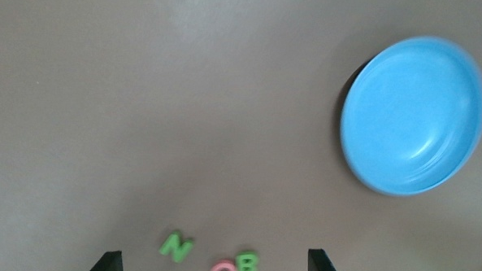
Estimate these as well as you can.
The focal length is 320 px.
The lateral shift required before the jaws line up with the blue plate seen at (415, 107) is 252 mm to the right.
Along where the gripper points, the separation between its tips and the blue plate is 260 mm.
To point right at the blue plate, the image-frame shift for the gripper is up.
